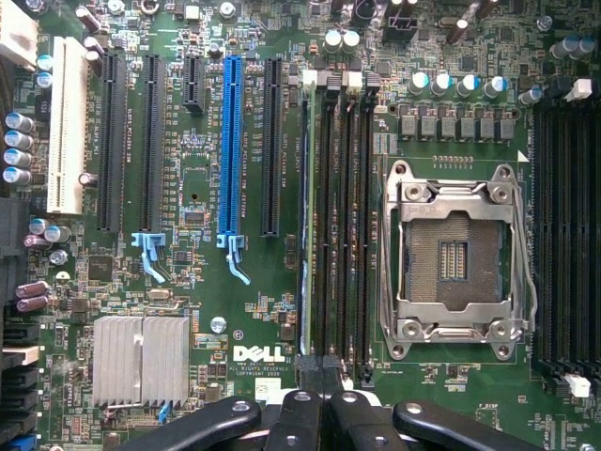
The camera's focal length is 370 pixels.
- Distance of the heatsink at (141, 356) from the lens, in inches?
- 7 in
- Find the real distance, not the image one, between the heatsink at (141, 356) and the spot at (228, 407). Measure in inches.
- 5 in
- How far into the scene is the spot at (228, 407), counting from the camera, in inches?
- 3 in
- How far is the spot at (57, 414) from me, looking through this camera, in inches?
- 7 in
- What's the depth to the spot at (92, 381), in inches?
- 7 in
